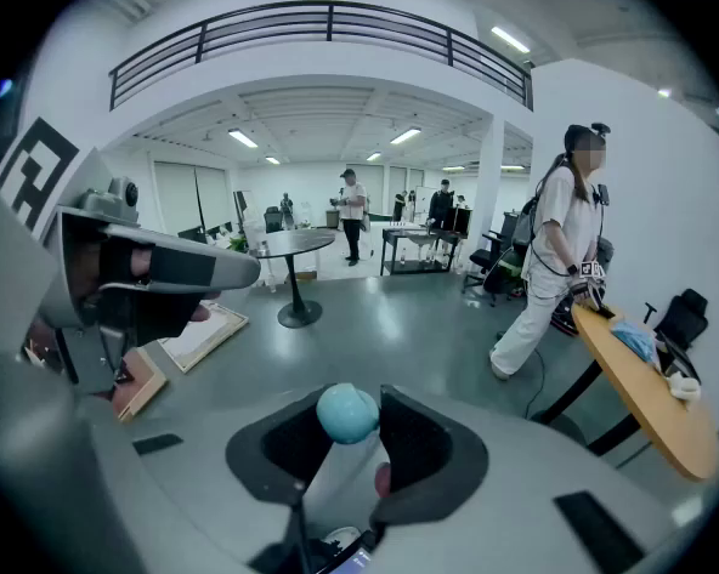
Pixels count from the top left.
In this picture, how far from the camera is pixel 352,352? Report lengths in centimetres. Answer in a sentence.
The distance from the camera to pixel 352,352 is 126.5 centimetres.
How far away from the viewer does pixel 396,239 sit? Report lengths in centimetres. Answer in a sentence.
Pixel 396,239 has a depth from the camera of 217.3 centimetres.
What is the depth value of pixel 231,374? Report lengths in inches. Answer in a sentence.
From the lens, pixel 231,374 is about 40.8 inches away.
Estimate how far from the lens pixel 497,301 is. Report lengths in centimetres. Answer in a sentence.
The z-distance from the camera to pixel 497,301 is 183.3 centimetres.
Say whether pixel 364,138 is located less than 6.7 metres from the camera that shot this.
Yes.
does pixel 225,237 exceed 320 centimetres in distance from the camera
Yes.
